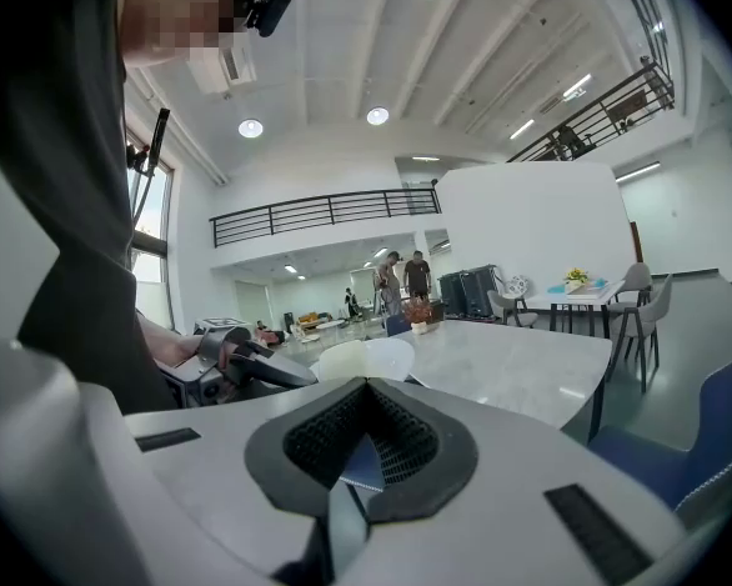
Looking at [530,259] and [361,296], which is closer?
[530,259]

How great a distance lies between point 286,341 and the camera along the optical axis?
20.966 ft

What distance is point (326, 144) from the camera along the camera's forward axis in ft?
13.889

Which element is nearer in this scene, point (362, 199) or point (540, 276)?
point (540, 276)

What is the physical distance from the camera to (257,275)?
20.521 ft

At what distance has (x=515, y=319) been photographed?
160.2 centimetres

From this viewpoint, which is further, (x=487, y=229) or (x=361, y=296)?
(x=361, y=296)

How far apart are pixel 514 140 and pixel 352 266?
25.733ft

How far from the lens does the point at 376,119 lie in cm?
335.9

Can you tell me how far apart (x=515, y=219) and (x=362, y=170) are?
3790 mm

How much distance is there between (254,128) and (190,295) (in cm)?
356.9

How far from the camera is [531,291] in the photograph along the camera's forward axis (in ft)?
8.938

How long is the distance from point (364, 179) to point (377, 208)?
0.884 metres

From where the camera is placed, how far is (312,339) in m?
3.045

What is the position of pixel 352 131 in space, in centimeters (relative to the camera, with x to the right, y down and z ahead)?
(-37.5, -453.0, 431.6)

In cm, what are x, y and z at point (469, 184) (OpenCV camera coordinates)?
(231.1, -242.3, 355.4)

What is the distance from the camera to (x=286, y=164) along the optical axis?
409.5 cm

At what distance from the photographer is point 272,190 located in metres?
4.060

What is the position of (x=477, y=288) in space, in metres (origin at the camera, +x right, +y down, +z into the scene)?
(2.145, -0.086, 3.316)

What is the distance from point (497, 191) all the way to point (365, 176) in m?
3.190

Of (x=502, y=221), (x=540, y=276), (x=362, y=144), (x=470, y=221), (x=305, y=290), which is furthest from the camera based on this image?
(x=305, y=290)

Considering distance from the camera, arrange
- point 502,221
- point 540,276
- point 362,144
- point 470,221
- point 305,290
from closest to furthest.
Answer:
point 540,276, point 502,221, point 470,221, point 362,144, point 305,290

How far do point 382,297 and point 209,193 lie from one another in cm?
496.3
